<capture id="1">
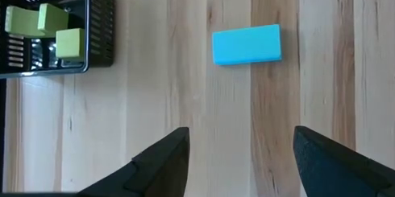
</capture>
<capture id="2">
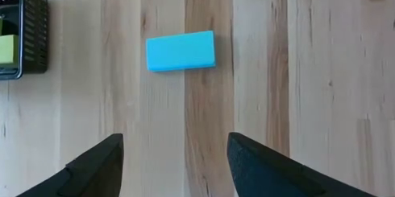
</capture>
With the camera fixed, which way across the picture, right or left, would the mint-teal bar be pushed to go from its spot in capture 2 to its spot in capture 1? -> Right.
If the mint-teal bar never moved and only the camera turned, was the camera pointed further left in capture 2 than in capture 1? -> No.
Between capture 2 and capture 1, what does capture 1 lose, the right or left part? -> Right.
